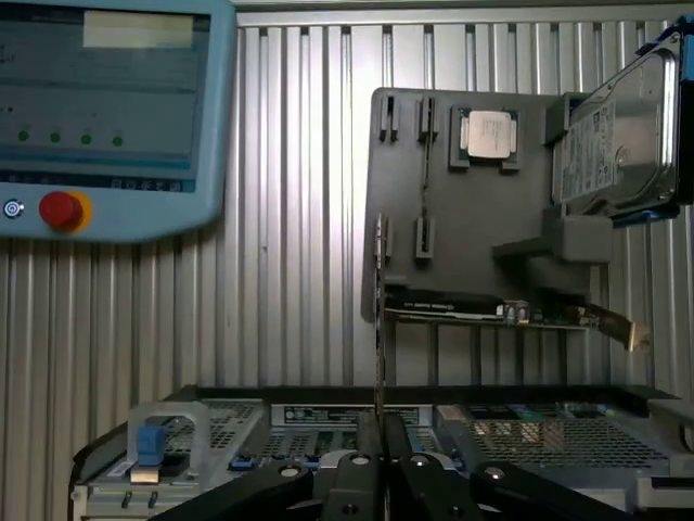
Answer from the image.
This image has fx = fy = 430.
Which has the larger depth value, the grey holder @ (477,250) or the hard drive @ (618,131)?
the grey holder

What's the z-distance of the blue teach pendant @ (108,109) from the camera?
378 mm

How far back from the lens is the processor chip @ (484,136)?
379 mm

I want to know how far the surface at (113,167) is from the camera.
373 mm

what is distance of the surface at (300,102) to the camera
408 mm

